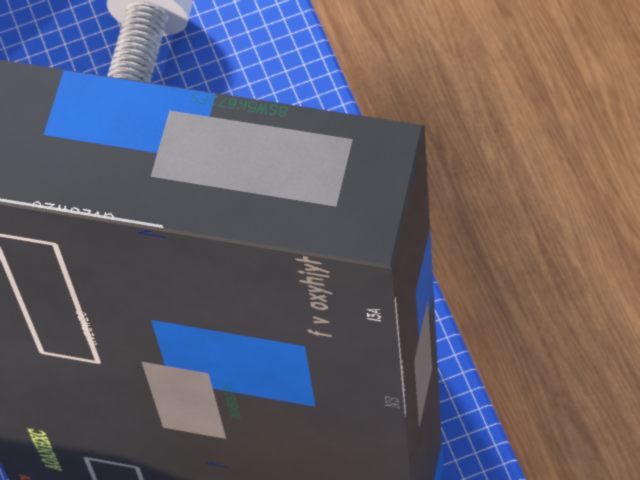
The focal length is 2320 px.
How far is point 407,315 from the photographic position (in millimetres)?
752

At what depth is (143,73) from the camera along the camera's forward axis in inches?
41.02

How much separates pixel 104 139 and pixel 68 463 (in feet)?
0.743

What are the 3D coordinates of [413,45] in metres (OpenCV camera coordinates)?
(0.078, -0.162, 1.926)

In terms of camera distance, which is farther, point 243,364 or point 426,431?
point 426,431

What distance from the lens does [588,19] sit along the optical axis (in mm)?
1926

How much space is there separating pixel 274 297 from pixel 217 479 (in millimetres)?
178

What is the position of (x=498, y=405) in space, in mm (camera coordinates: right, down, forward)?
(137, 127, 1772)

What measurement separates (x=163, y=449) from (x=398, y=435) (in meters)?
0.108

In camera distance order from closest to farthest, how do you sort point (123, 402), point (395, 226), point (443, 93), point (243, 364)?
point (395, 226), point (243, 364), point (123, 402), point (443, 93)

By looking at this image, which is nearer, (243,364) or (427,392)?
(243,364)

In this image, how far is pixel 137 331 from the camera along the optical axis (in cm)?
77.8

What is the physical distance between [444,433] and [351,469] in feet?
0.446

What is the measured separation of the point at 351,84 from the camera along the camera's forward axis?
191.2cm

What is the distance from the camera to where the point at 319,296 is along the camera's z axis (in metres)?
0.721

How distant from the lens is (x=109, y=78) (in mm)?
730

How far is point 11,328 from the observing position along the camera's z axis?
79.9cm

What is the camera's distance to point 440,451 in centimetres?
94.2

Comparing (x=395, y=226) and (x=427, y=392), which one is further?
(x=427, y=392)

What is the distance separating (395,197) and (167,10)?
0.378 metres

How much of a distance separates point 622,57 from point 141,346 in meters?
1.175

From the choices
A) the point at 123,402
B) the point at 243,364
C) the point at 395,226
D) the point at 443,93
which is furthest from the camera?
the point at 443,93

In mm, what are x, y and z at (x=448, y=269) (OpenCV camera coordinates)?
(101, 23, 1828)
